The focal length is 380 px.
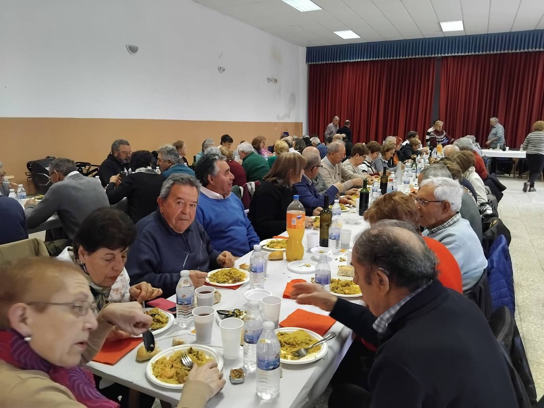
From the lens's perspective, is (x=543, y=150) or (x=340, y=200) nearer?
(x=340, y=200)

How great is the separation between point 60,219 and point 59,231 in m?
0.60

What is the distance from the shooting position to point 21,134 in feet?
17.5

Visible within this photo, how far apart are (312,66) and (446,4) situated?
5.72 m

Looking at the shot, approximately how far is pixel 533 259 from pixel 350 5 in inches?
236

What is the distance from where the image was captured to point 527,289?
3.81m

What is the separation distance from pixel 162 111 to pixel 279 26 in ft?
13.8

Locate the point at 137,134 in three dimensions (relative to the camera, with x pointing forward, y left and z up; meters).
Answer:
(7.03, 2.47, 1.27)

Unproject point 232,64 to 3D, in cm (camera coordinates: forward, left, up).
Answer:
(932, 96, 340)

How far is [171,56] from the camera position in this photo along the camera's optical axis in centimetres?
756

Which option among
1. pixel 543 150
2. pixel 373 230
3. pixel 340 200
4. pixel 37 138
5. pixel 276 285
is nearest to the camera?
pixel 373 230

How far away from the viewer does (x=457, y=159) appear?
4582 mm

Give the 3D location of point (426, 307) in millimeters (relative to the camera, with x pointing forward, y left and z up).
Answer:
(1126, -453, -304)

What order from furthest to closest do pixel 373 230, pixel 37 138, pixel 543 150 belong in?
pixel 543 150 > pixel 37 138 > pixel 373 230

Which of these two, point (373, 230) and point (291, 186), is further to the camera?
point (291, 186)

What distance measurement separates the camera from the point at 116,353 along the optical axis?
1.38 m

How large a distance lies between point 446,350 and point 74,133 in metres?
6.30

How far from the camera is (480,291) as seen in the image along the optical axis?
190 centimetres

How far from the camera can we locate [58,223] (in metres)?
3.57

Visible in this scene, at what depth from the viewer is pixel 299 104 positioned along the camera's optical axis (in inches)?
506

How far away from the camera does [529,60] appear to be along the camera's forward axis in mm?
10312

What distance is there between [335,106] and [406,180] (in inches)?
320

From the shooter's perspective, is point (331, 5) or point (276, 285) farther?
point (331, 5)
